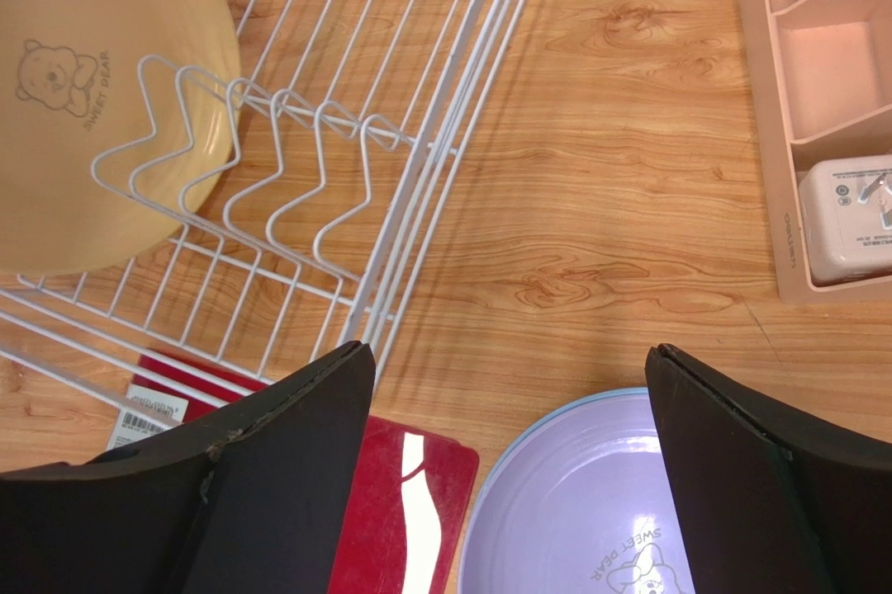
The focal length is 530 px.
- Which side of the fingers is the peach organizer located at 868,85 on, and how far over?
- right by 20.7 cm
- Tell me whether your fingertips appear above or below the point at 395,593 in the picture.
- above
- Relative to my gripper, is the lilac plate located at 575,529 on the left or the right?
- right
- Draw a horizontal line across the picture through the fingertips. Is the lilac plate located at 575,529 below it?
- yes
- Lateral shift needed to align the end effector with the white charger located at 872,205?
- right by 17.7 cm
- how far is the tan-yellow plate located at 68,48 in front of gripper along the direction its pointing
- 19.2 cm
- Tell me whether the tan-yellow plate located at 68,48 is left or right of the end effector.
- left
